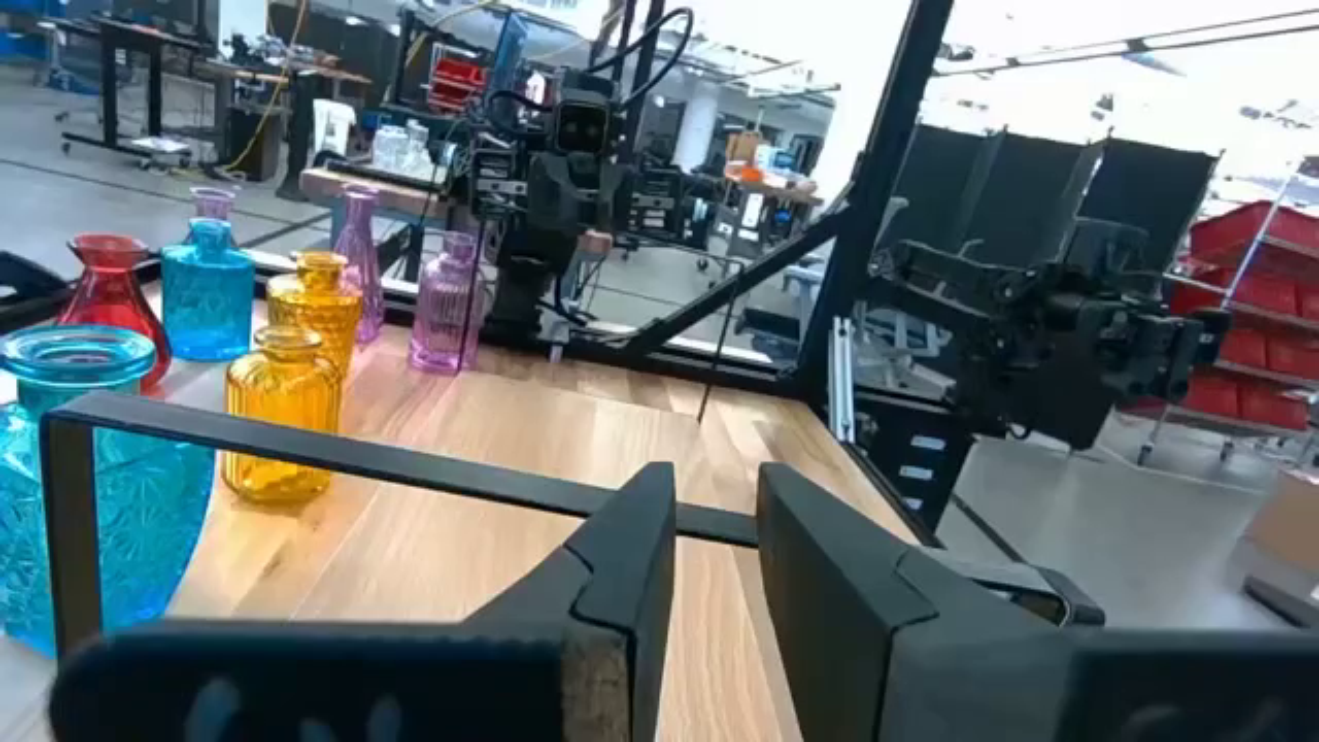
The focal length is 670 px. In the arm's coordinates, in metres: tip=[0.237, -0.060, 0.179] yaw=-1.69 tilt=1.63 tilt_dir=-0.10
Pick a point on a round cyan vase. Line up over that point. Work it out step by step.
Round cyan vase: at (75, 359)
Spot straight below the gripper: below the image
Error right in the image ≈ -0.227 m
Error up in the image ≈ 0.143 m
Image right, in the arm's axes = (cos(yaw), sin(yaw)) = (cos(-1.69), sin(-1.69)) = (-0.119, -0.993)
Image up, in the arm's axes = (-sin(yaw), cos(yaw)) = (0.993, -0.119)
Move = error right * image right + error up * image up = -0.227 * (-0.119, -0.993) + 0.143 * (0.993, -0.119) = (0.169, 0.208) m
Goal = tip + move = (0.237, -0.060) + (0.169, 0.208) = (0.406, 0.148) m
Distance to move = sqrt(0.169^2 + 0.208^2) = 0.268 m
Lined up before moving (within 0.02 m)? 0.268 >= 0.02, so no
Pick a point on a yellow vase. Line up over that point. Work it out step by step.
Yellow vase: at (281, 382)
Spot straight below the gripper: below the image
Error right in the image ≈ -0.208 m
Error up in the image ≈ 0.256 m
Image right, in the arm's axes = (cos(yaw), sin(yaw)) = (cos(-1.69), sin(-1.69)) = (-0.119, -0.993)
Image up, in the arm's axes = (-sin(yaw), cos(yaw)) = (0.993, -0.119)
Move = error right * image right + error up * image up = -0.208 * (-0.119, -0.993) + 0.256 * (0.993, -0.119) = (0.279, 0.176) m
Goal = tip + move = (0.237, -0.060) + (0.279, 0.176) = (0.516, 0.116) m
Distance to move = sqrt(0.279^2 + 0.176^2) = 0.330 m
Lined up before moving (within 0.02 m)? 0.330 >= 0.02, so no
